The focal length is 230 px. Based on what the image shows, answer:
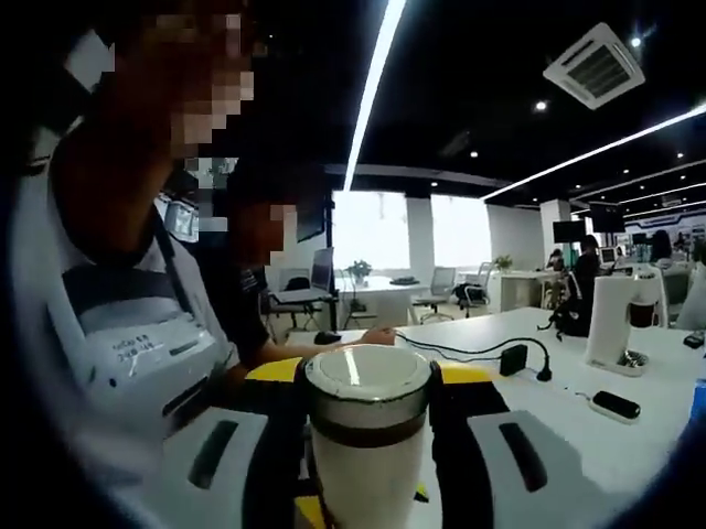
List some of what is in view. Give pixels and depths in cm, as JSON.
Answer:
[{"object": "lid", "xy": [366, 386], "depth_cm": 8.0}]

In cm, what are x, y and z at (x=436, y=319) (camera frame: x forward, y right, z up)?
(317.0, 101.7, -86.1)

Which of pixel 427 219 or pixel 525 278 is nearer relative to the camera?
pixel 525 278

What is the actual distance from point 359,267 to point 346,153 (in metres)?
1.941

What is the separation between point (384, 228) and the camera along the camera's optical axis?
16.127 ft

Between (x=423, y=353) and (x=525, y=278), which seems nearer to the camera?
(x=423, y=353)

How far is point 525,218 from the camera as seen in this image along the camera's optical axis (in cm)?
500.6

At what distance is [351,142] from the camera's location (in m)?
3.295

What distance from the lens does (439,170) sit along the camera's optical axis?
4345mm

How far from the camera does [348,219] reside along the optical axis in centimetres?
476.5

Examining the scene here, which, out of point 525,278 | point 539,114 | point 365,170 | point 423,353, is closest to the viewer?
point 423,353

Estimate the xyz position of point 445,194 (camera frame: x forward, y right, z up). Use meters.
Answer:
(5.244, 1.918, 1.562)

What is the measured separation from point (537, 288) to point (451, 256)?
2326 millimetres

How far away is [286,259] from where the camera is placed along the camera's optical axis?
4.159m

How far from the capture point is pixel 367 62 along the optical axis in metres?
1.719

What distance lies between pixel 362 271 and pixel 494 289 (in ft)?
7.047

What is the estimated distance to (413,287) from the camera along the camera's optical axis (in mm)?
2593

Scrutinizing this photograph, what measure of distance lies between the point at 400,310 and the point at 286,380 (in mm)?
2959
